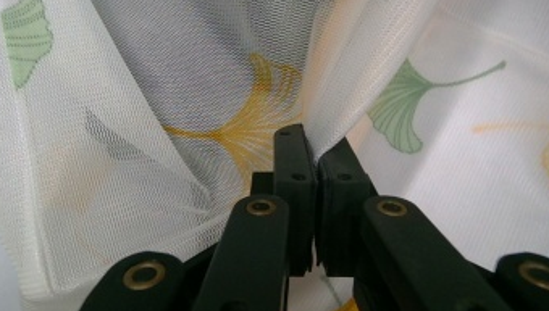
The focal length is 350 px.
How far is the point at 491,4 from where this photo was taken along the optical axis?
0.149m

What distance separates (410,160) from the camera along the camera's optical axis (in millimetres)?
136

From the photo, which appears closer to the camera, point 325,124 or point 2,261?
point 325,124

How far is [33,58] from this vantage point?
128 millimetres

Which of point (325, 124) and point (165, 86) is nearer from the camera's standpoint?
point (325, 124)

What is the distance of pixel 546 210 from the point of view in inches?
5.15

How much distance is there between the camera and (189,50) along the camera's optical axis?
0.128 metres

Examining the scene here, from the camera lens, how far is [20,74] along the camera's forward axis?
127 millimetres

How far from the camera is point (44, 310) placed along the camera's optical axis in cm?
11.1

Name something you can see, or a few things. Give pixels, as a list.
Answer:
- mesh (183, 58)

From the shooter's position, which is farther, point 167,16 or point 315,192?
point 167,16

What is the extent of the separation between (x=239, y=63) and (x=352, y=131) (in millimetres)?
51

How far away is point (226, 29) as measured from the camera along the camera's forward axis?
0.417 feet

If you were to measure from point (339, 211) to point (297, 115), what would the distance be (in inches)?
1.98

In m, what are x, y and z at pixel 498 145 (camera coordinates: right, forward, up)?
(0.089, 0.136, 0.004)

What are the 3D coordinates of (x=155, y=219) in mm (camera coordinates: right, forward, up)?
(-42, 125, -23)

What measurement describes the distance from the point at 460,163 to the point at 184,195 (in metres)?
0.107

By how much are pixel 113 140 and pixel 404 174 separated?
0.109m
